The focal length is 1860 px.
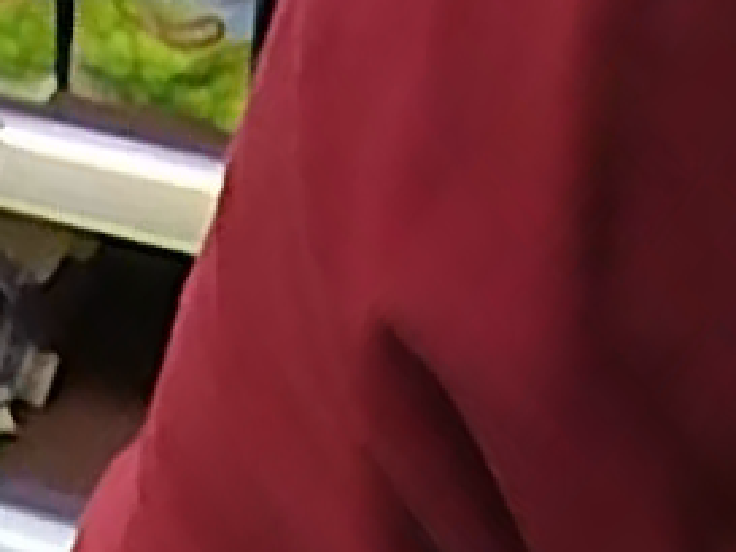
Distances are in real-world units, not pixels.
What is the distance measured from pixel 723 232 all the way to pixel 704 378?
0.027 meters

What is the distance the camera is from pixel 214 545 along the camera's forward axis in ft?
1.166

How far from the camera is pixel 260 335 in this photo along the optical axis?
12.53 inches

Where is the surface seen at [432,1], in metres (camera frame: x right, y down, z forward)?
(0.009, -0.040, 0.271)

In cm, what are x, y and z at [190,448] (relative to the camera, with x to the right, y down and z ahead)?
(-3.4, 3.3, 35.3)

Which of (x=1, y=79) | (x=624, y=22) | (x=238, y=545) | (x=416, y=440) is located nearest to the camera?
(x=624, y=22)

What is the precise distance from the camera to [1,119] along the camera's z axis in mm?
816

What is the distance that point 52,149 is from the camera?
814 mm

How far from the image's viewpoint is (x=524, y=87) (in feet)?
0.861

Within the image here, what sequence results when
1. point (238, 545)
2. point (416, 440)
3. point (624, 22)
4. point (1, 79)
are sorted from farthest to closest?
point (1, 79), point (238, 545), point (416, 440), point (624, 22)

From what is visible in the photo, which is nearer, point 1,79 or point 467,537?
point 467,537

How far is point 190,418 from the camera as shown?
0.351m

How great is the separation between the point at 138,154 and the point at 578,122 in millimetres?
572

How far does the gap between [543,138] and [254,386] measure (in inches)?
3.39

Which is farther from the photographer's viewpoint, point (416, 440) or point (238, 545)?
point (238, 545)

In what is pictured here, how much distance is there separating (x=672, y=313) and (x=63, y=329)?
0.667 meters

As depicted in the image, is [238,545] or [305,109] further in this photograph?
[238,545]

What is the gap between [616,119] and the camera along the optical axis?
0.845ft

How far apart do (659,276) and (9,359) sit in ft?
2.136

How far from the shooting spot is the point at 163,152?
32.18 inches

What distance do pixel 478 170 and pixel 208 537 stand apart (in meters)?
0.119

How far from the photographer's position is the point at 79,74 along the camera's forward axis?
2.716 ft

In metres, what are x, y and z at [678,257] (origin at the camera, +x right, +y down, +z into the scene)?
(0.044, -0.003, 0.269)
